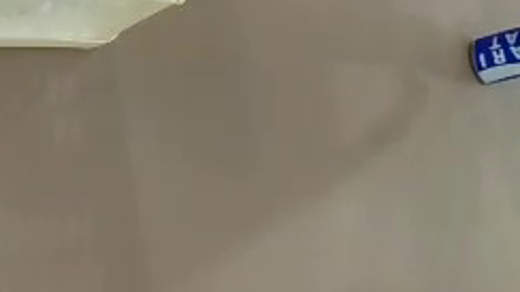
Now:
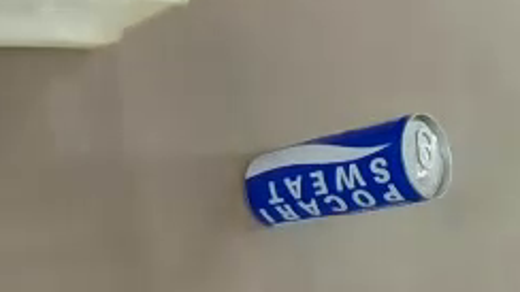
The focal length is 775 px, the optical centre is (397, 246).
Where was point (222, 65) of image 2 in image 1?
[221, 64]
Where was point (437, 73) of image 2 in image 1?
[437, 72]
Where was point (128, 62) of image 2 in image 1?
[127, 63]
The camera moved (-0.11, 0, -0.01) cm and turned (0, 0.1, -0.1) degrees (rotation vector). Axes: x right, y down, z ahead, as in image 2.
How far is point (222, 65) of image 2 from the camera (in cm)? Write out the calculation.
Same point in image 1: (221, 64)
Lens distortion: too large to triangulate
Estimated depth ≈ 49.5 cm
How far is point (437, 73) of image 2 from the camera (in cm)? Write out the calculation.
Same point in image 1: (437, 72)
Lens distortion: small
Without the rotation = (437, 72) rotated by (0, -0.1, 0.1) degrees = (436, 72)
Disparity in x = 436 − 437 = -1 px, too small to triangulate
Estimated depth ≈ 72.0 cm
